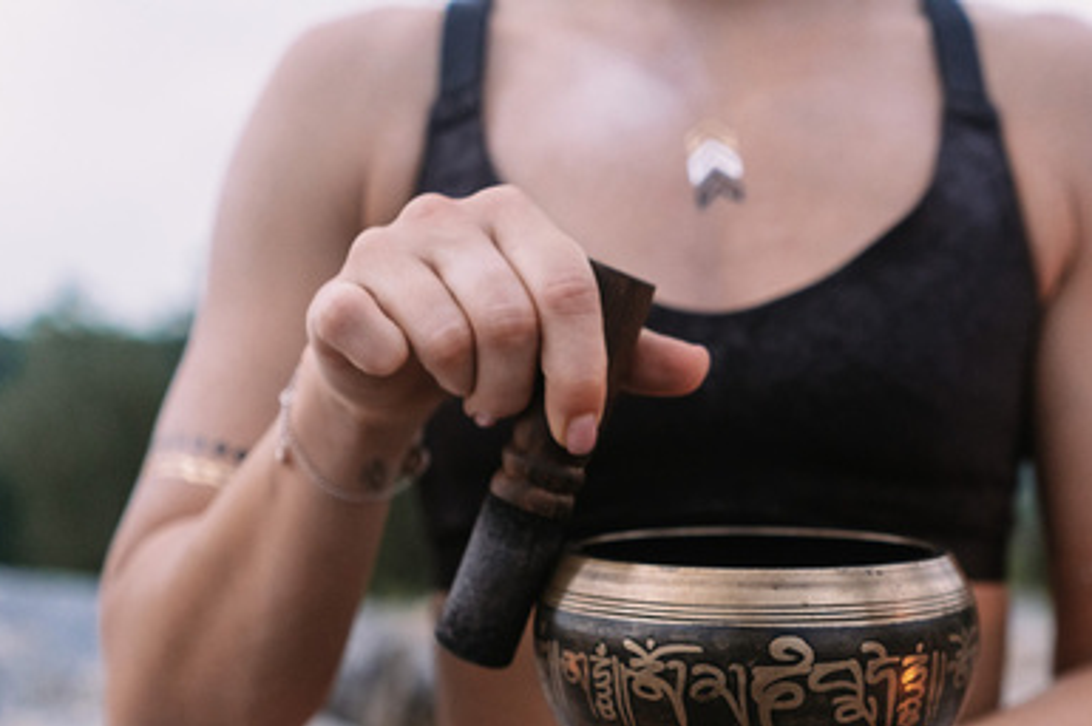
Operator: How far does the camera sit from the tibetan singing bowl at [755, 659]? Roughly is fine.
Robot: About 696 millimetres.
Operator: How wide should I open the fingers to get around the beaded bracelet at [330, 486]? Roughly is fine.
Robot: About 53 millimetres.
